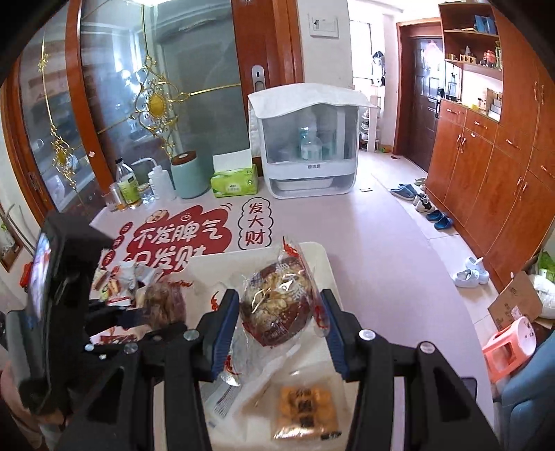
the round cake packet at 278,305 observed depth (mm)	106
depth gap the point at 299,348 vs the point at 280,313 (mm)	174
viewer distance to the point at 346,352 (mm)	71
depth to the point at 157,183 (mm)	609
